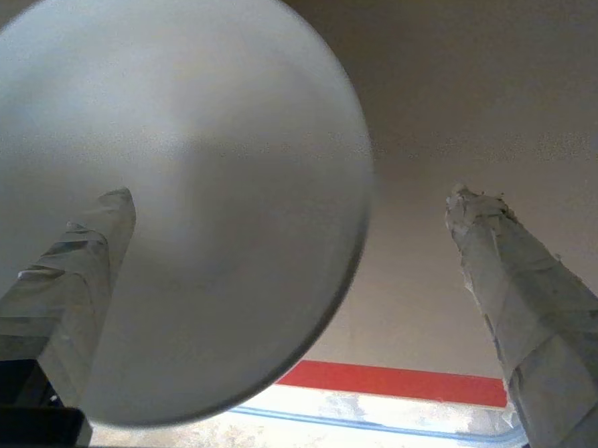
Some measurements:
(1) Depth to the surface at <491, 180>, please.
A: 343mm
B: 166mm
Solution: B
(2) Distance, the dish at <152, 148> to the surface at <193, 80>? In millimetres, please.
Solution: 29mm.
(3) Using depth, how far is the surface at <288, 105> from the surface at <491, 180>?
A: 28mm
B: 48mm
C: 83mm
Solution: C
